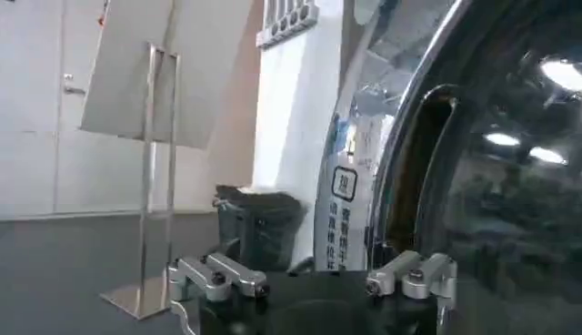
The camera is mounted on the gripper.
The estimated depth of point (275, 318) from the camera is 4.8 inches.
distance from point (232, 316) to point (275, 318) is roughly 0.7 inches
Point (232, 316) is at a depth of 4.8 inches.
